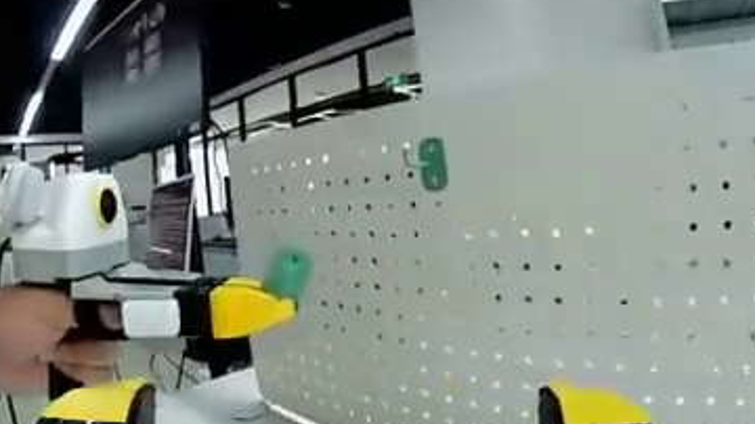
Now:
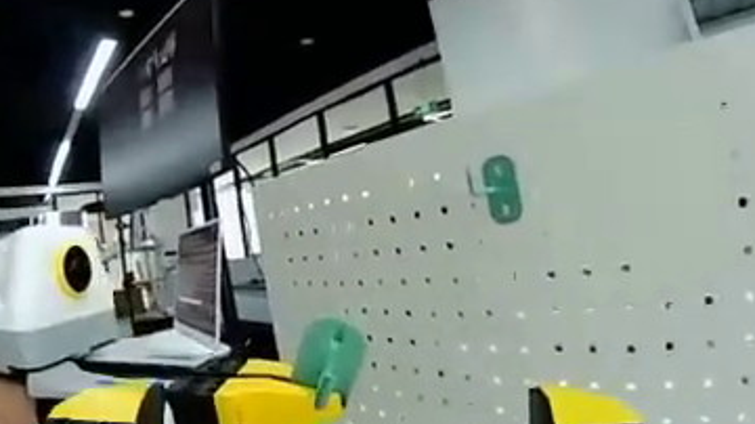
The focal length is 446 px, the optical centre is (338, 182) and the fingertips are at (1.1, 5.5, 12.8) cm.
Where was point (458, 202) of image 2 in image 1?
[399, 171]
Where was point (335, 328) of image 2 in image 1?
[293, 254]
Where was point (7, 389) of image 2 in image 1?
[51, 295]
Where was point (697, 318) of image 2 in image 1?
[622, 283]
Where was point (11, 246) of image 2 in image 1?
[59, 186]
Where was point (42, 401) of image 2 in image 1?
[81, 302]
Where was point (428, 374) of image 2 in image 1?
[369, 314]
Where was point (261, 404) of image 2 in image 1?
[239, 303]
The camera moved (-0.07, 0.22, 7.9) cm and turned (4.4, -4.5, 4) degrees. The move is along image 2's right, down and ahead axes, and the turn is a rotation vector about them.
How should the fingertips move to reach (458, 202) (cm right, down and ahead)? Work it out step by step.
Same point in image 1: (399, 171)
Lens distortion: too large to triangulate
Estimated depth ≈ 30.9 cm
Right of the camera ≈ 8.5 cm
Down from the camera ≈ 1.4 cm
Offset = (right, down, depth) − fingertips = (8.5, 1.4, 30.9) − (1.1, 5.5, 12.8) = (7.4, -4.1, 18.1) cm
Between the fingers? no
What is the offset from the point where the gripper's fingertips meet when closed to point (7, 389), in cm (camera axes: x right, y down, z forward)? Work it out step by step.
Same point in image 1: (51, 295)
Lens distortion: too large to triangulate
Estimated depth ≈ 14.2 cm
Right of the camera ≈ -14.9 cm
Down from the camera ≈ 9.3 cm
Offset = (right, down, depth) − fingertips = (-14.9, 9.3, 14.2) − (1.1, 5.5, 12.8) = (-16.0, 3.8, 1.4) cm
Between the fingers? no
